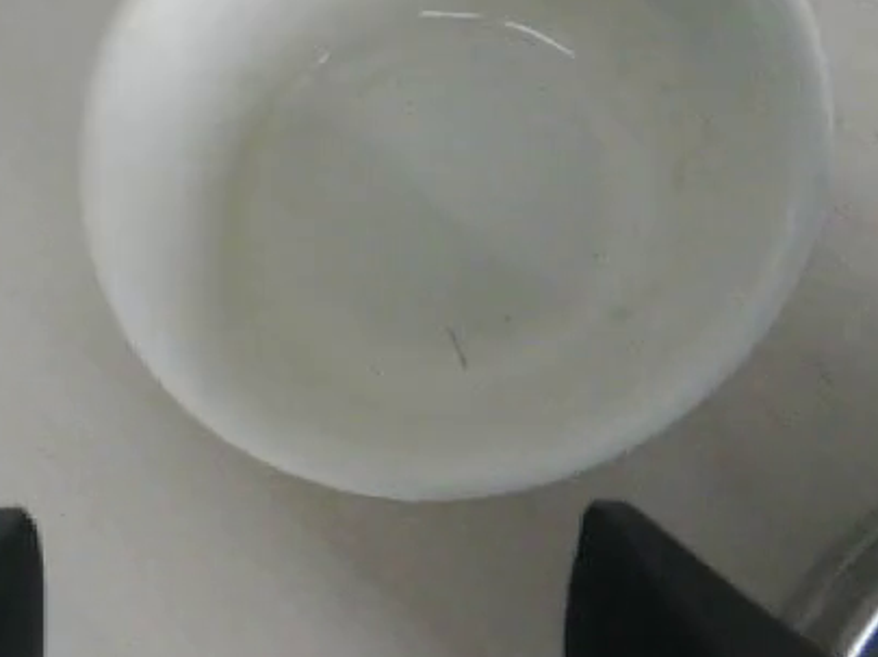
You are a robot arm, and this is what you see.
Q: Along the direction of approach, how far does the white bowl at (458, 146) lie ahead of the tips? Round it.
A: 5 inches
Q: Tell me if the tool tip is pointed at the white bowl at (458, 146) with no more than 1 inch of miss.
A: no
